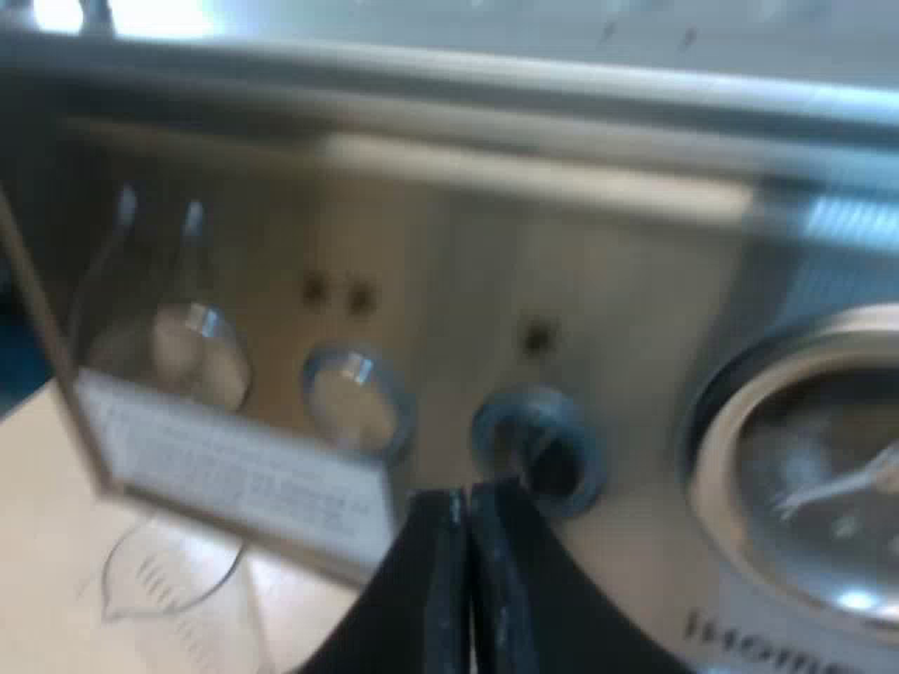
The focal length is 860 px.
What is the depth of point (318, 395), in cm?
13.5
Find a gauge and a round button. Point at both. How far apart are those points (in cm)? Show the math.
Gauge: pixel (822, 478), depth: about 10.5 cm
Round button: pixel (541, 435), depth: about 11.8 cm
Offset in the image plane: about 3.3 cm
Depth offset = 11.8 - 10.5 = 1.3 cm
Straight-line distance = sqrt(offset in the image plane^2 + depth offset^2) = sqrt(3.3^2 + 1.3^2) = 3.5 cm
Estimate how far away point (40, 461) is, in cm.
54.7
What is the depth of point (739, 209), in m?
0.09
